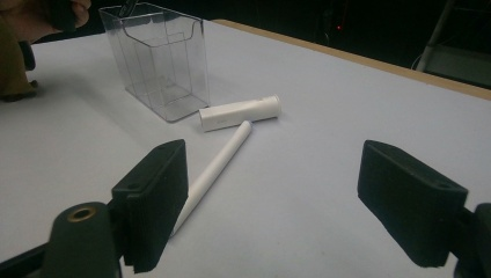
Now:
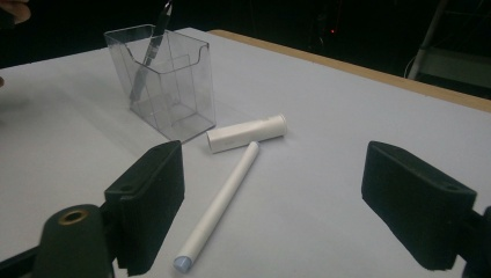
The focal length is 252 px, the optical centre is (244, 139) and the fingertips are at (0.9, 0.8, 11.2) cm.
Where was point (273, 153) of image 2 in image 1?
[266, 134]
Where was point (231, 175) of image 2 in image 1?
[220, 151]
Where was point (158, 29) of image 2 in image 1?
[153, 6]
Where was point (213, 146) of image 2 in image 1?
[205, 124]
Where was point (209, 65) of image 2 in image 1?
[202, 42]
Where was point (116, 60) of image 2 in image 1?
[111, 37]
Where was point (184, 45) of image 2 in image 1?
[179, 22]
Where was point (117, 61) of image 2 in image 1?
[112, 38]
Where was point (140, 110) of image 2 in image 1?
[135, 90]
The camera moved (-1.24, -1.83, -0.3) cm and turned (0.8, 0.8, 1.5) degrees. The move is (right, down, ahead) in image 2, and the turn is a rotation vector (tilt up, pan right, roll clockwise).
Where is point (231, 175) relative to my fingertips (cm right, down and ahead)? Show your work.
Same point in image 1: (220, 151)
Lens distortion: small
With the camera's turn undone = (220, 151) rotated by (-0.8, -0.8, -1.5) degrees = (217, 155)
Parallax in y = 155 - 175 = -20 px
Pixels from centre = 155 - 139 = 16 px
Depth = (focal length × move down - pixels from centre × move ahead) / parallax = (252 × (-1.83) - 16 × (-0.3)) / (-20) = (-461.16 - (-4.8)) / (-20) = -456.36 / (-20) = 22.8 cm
Right of the camera = (x - centre x) × depth / focal length = (231 - 244) × 22.8 / 252 = -1.2 cm
Down from the camera = (y - centre y) × depth / focal length = (175 - 139) × 22.8 / 252 = 3.3 cm
Offset = (right, down, depth) - fingertips = (-1.2, 3.3, 22.8) - (0.9, 0.8, 11.2) = (-2.1, 2.5, 11.6) cm
Is that point where the fingertips would close? no
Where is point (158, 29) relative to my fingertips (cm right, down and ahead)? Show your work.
Same point in image 1: (153, 6)
Lens distortion: small
With the camera's turn undone = (153, 6) rotated by (-0.8, -0.8, -1.5) degrees = (146, 12)
Parallax in y = 12 - 29 = -17 px
Pixels from centre = 12 - 139 = -127 px
Depth = (focal length × move down - pixels from centre × move ahead) / parallax = (252 × (-1.83) - (-127) × (-0.3)) / (-17) = (-461.16 - 38.1) / (-17) = -499.26 / (-17) = 29.4 cm
Right of the camera ≈ -10.2 cm
Down from the camera ≈ -13.0 cm
Offset = (right, down, depth) - fingertips = (-10.2, -13.0, 29.4) - (0.9, 0.8, 11.2) = (-11.1, -13.8, 18.2) cm
Is that point where the fingertips would close? no
